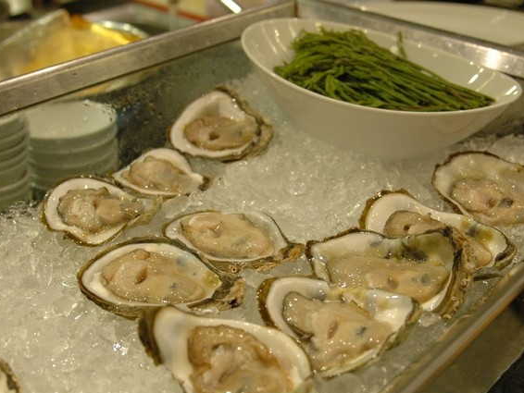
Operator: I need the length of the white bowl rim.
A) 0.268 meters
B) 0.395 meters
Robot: A)
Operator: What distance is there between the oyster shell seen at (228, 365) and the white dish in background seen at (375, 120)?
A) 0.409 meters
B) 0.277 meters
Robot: B)
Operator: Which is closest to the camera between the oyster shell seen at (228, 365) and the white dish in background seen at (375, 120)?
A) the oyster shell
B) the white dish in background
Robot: A)
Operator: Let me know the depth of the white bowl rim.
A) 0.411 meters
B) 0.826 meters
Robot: B)
